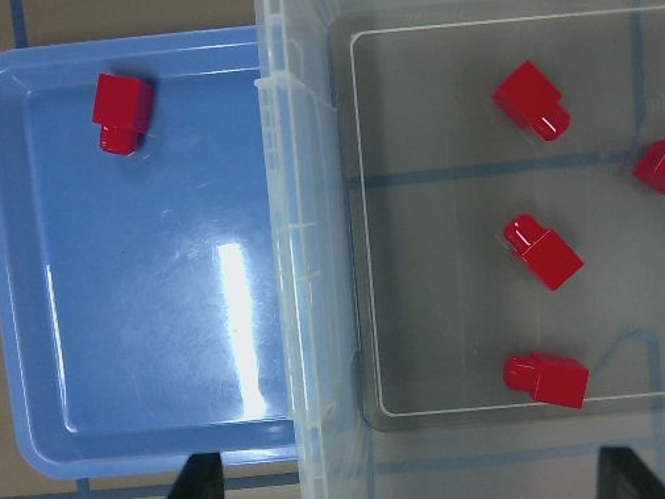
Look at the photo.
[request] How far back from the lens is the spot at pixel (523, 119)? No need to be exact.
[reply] 45 centimetres.
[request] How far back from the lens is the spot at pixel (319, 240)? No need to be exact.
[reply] 35 centimetres.
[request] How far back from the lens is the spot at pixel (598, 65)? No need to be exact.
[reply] 46 centimetres.
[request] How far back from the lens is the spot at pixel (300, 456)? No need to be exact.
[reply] 33 centimetres.
